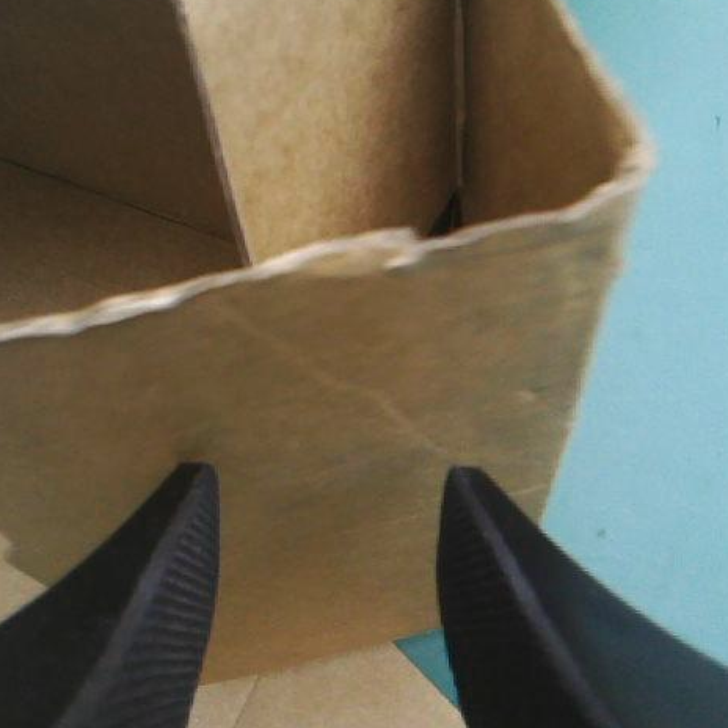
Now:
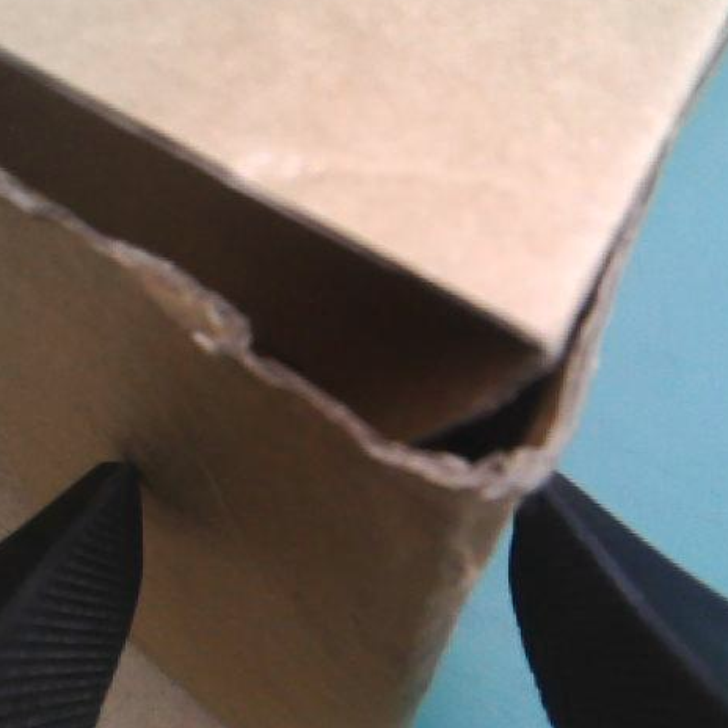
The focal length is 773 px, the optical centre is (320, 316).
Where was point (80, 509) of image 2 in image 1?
on the gripper
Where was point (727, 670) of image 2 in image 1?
on the gripper
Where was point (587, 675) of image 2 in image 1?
on the gripper
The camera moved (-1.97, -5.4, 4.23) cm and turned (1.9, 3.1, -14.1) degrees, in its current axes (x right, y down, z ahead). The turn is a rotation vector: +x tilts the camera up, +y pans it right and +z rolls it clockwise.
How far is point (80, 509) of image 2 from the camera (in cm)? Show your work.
Same point in image 1: it moves with the camera, so can't triangulate
Depth by eye ≈ 10.1 cm
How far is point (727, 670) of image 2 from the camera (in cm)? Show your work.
Same point in image 1: it moves with the camera, so can't triangulate
Depth by eye ≈ 6.9 cm
